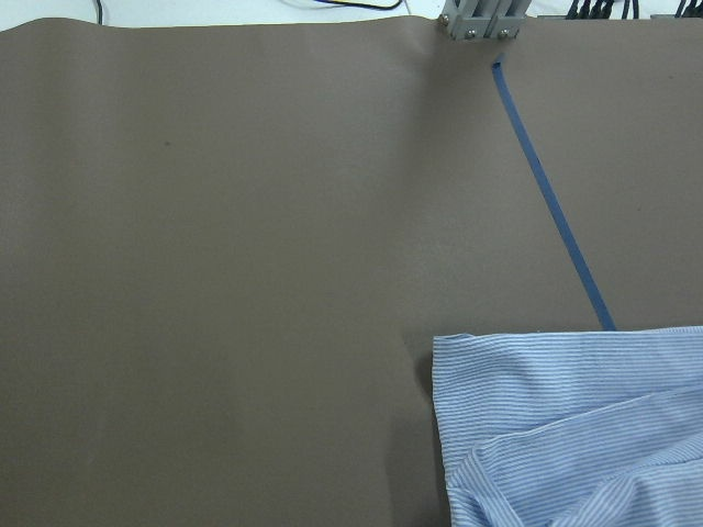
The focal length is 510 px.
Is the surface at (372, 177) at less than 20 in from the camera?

yep

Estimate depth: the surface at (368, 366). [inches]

about 12.4 in

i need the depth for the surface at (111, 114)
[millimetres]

about 364 mm

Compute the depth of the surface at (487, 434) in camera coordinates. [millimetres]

about 302 mm

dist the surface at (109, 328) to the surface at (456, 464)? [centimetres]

about 21.6 cm

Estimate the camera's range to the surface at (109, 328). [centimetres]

about 29.8 cm

